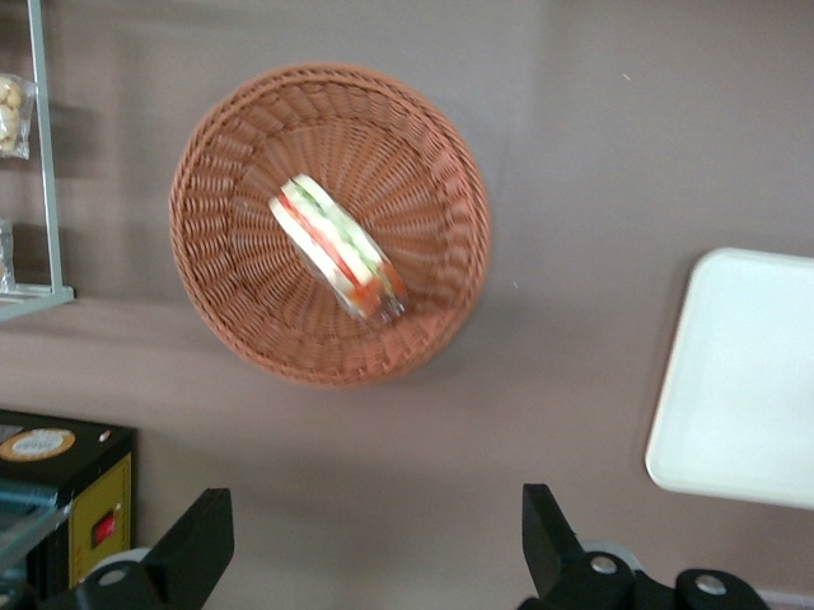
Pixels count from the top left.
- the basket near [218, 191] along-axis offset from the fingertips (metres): 0.337
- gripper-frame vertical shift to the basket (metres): up by 0.116
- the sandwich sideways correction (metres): left by 0.048
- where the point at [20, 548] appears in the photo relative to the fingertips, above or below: below
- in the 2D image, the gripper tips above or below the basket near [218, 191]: below
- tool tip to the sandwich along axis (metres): 0.260
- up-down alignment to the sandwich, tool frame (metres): up by 0.062
